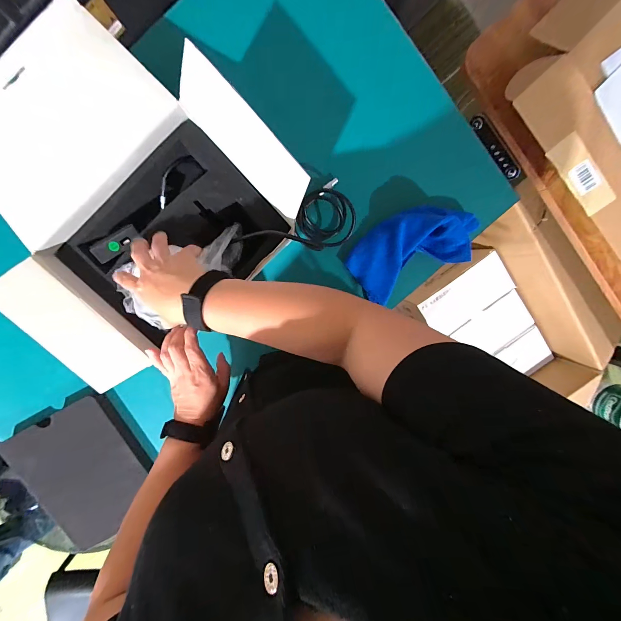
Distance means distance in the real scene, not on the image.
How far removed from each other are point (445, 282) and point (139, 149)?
2.519 ft

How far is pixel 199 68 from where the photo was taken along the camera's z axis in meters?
0.292

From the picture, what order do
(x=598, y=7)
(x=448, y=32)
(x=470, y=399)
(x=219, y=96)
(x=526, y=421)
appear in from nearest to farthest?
(x=526, y=421), (x=470, y=399), (x=219, y=96), (x=598, y=7), (x=448, y=32)

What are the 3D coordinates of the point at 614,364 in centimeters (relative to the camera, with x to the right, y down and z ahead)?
(137.3, 24.6, 125.0)

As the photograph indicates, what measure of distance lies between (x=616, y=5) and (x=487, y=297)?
57.1 cm

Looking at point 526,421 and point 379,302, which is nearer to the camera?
point 526,421

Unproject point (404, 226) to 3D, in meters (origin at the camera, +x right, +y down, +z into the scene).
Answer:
(0.158, -0.141, 0.464)

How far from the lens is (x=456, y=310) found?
0.797 metres

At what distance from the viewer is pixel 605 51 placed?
0.401m

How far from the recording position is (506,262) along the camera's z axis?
2.548ft

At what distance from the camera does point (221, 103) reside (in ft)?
1.029

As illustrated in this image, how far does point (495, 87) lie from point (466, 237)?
28.6 cm

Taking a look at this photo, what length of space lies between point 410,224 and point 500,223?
432mm

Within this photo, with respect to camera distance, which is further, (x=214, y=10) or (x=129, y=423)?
(x=129, y=423)

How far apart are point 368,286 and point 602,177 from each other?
424 mm

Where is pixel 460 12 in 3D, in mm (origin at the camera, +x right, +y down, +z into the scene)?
(542, -1081, 1001)

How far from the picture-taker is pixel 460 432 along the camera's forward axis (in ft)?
0.814

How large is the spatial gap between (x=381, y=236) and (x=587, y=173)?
1.178ft

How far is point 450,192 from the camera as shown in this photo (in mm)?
481

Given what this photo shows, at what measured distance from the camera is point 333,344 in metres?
0.274

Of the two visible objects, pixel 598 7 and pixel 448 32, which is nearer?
pixel 598 7

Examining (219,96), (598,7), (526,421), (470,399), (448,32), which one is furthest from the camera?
(448,32)

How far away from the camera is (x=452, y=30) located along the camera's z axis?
104.2 centimetres
